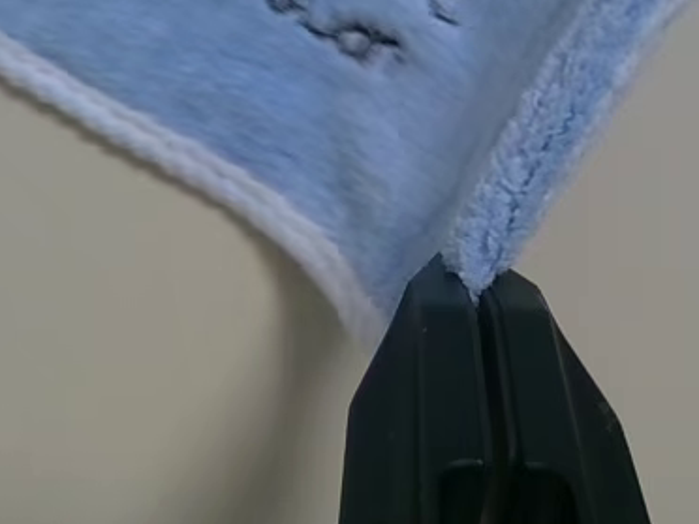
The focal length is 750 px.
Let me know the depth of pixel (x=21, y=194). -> 19.4 cm
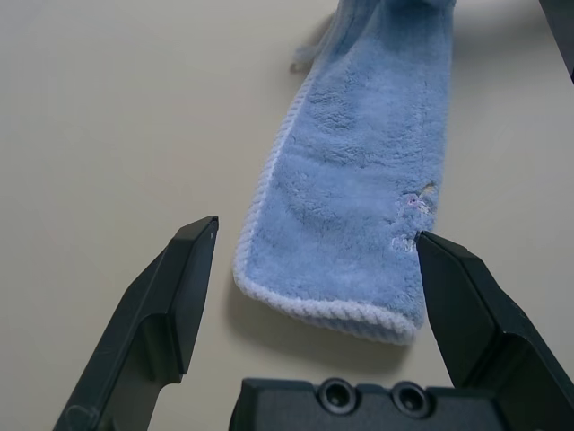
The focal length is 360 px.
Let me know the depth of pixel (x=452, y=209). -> 22.7 cm
